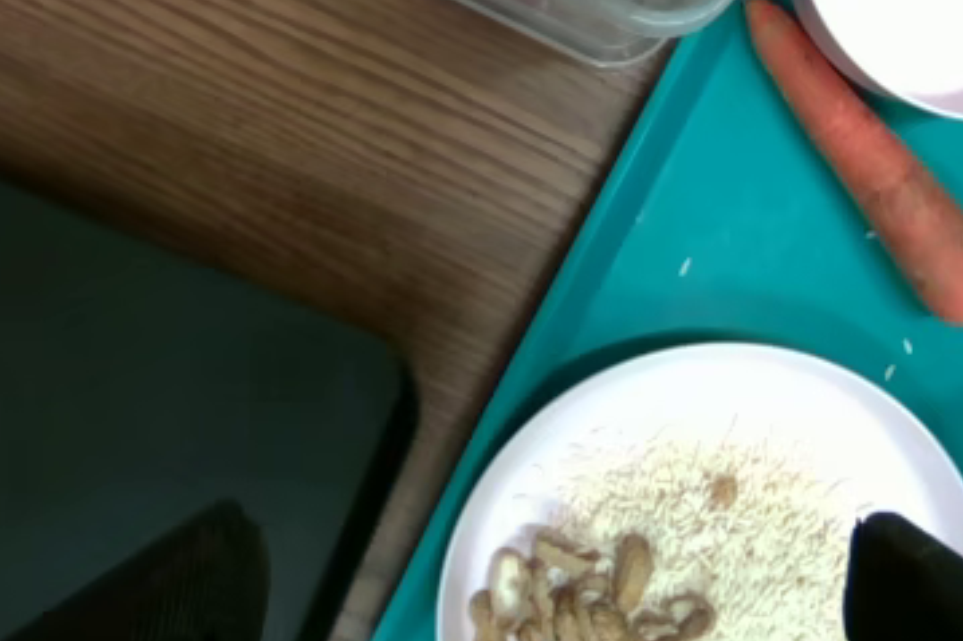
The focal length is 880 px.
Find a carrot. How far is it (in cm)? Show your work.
Pixel: (924, 226)
Endpoints: (839, 178), (897, 138)
Apparent size = √((897 − 839)² + (178 − 138)²) = 70 px
Real size ≈ 2.2 cm
Distance from the camera = focal length × real size ÷ apparent size = 880 × 2.2 ÷ 70 = 27.7 cm
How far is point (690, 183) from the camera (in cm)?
29.7
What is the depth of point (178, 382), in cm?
28.8
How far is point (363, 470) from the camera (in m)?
0.294
